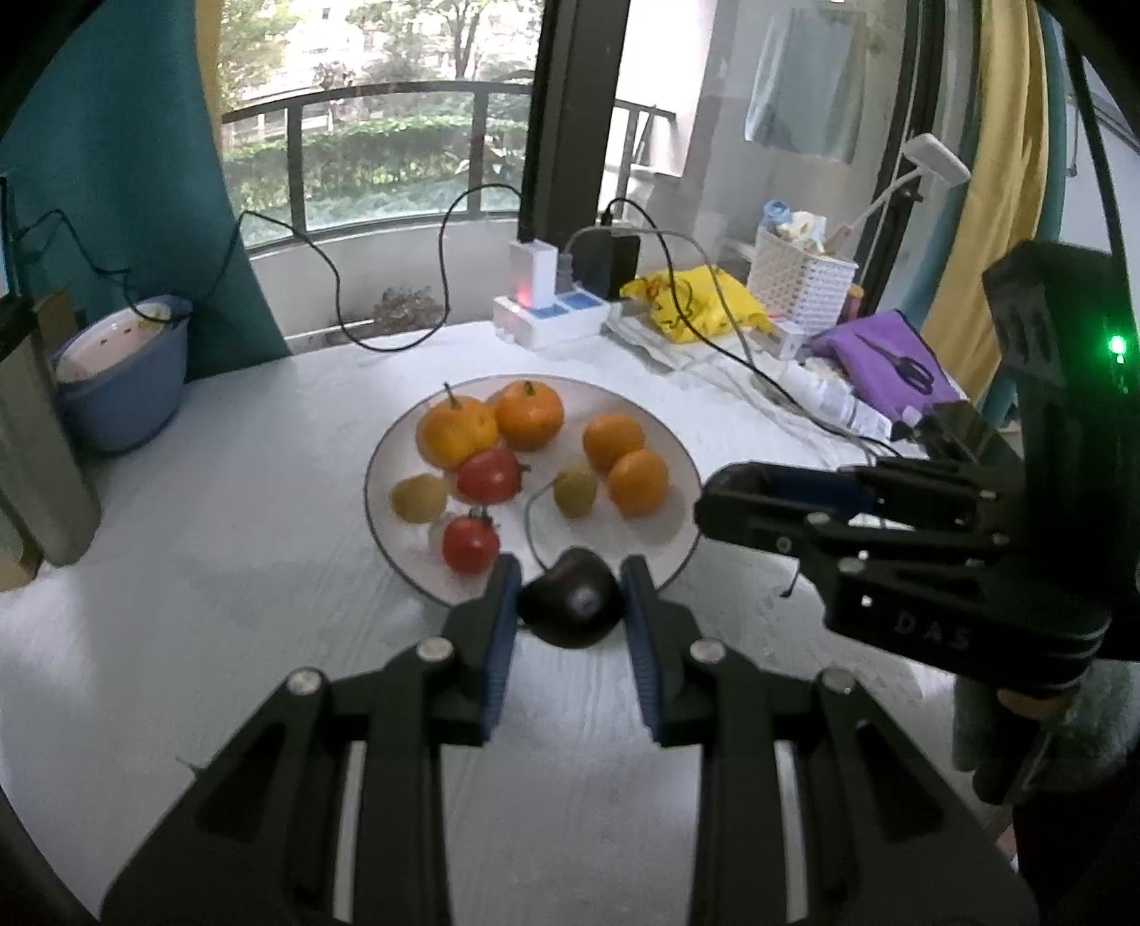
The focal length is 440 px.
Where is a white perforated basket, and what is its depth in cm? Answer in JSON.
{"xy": [805, 287], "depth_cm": 39.0}
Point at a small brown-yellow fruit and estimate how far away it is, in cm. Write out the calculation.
Pixel: (576, 484)
Edges: (570, 466), (583, 515)
Apparent size = sqrt((583 - 570)^2 + (515 - 466)^2) = 51 px
Real size ≈ 2.7 cm
Depth = focal length * real size / apparent size = 440 * 2.7 / 51 = 23.3 cm
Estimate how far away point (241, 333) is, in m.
0.28
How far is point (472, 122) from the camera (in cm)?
109.8
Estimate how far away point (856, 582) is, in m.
0.08
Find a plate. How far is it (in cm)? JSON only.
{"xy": [667, 535], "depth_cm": 21.9}
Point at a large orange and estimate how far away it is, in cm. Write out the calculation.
Pixel: (639, 477)
Edges: (629, 453), (649, 513)
Apparent size = sqrt((649 - 629)^2 + (513 - 453)^2) = 63 px
Real size ≈ 3.4 cm
Depth = focal length * real size / apparent size = 440 * 3.4 / 63 = 23.7 cm
